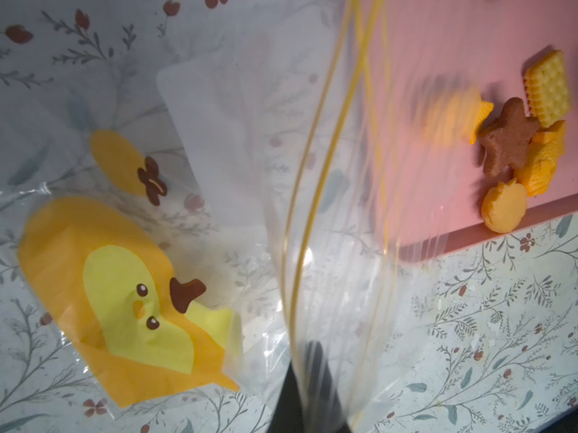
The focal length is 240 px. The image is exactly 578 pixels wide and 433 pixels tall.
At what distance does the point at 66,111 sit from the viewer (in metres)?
0.132

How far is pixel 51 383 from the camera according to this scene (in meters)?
0.158

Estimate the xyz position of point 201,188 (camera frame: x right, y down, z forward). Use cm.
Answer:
(-5.2, -1.6, 15.2)

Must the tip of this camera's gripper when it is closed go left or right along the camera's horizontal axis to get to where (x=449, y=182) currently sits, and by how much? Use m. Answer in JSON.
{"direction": "right", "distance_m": 0.122}

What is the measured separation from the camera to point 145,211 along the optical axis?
0.149m

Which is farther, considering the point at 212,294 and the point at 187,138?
the point at 212,294

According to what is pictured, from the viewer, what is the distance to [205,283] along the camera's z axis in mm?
164

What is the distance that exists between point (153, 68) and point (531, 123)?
0.251m

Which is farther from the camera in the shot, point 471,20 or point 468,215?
point 468,215

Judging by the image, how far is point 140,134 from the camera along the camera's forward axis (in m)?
0.140

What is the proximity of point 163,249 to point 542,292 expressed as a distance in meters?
0.354

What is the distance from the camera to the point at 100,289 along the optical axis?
0.446 feet

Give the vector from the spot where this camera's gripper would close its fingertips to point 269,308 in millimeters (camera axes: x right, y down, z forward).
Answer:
(-21, 12, 82)

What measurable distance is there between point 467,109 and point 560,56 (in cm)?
8.3

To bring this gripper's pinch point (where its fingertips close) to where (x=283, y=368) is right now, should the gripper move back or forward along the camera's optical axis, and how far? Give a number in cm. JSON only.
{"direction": "forward", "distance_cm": 8.1}

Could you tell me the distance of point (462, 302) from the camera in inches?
8.43

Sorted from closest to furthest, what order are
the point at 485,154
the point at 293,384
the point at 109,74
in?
the point at 293,384 → the point at 109,74 → the point at 485,154

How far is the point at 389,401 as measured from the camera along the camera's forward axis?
22.0 centimetres

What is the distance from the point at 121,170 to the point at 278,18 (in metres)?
0.120

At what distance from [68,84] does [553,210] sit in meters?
0.361

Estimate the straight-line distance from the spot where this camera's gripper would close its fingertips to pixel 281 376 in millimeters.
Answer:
102

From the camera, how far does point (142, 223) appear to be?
0.149 m

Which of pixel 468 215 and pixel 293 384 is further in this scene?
pixel 468 215

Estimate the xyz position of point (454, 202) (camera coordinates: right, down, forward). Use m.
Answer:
(0.136, -0.011, 0.188)

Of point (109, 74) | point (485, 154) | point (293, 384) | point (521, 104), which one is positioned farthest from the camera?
point (485, 154)

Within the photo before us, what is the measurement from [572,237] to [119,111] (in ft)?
1.307

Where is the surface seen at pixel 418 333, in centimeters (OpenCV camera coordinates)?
(11.7, 9.9, 21.1)
